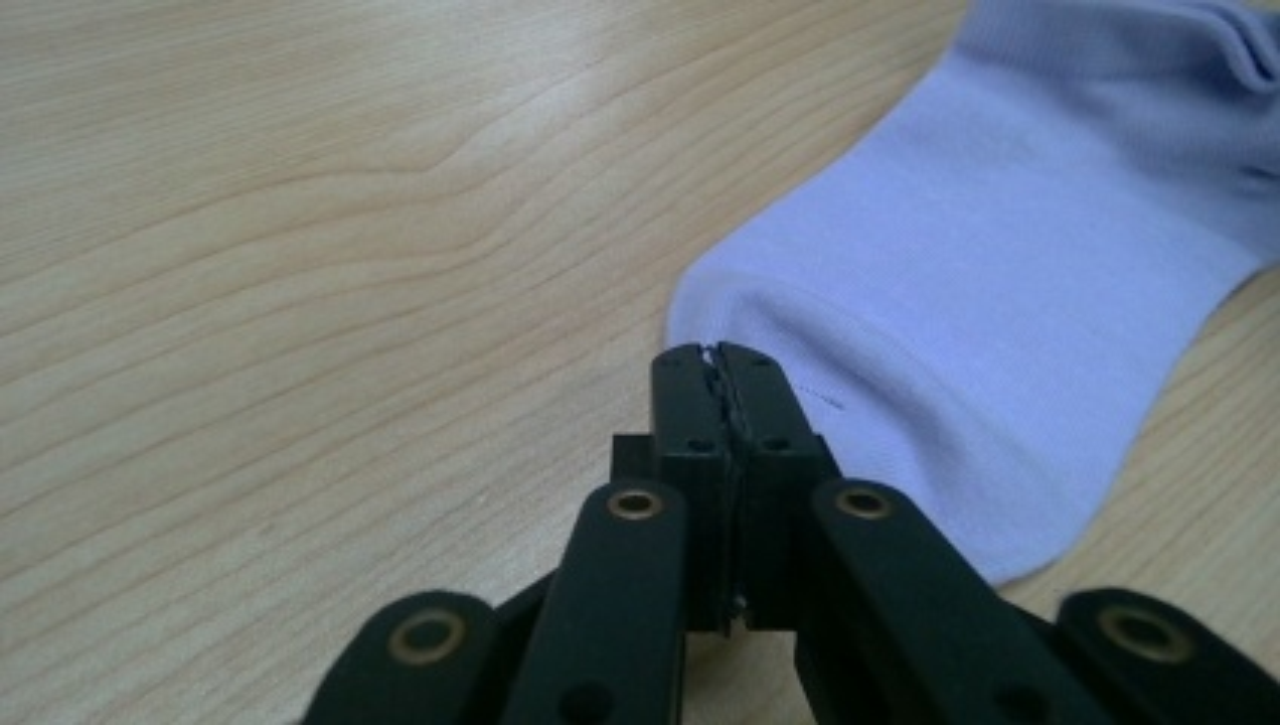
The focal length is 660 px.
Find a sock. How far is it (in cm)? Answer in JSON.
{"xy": [979, 282], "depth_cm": 12.7}
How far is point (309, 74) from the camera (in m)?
0.157
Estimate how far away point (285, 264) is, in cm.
12.7
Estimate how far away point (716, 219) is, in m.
0.143
